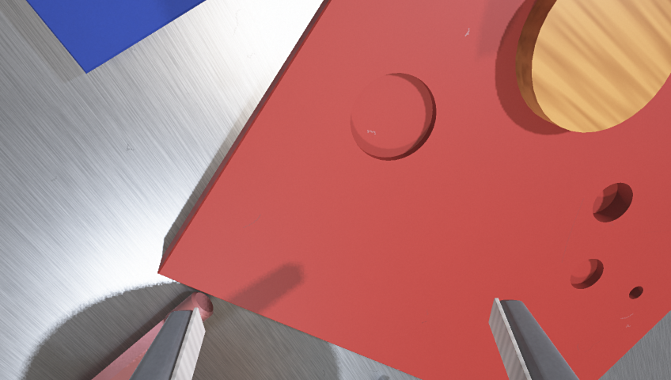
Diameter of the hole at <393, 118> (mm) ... 28
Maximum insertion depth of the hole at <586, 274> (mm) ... 4
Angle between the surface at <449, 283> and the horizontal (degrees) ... 0
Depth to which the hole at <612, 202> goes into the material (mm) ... 8
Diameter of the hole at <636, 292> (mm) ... 7
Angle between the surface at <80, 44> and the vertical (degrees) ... 90
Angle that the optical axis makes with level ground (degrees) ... 63
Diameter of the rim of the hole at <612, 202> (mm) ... 17
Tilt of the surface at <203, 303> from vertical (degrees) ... 1
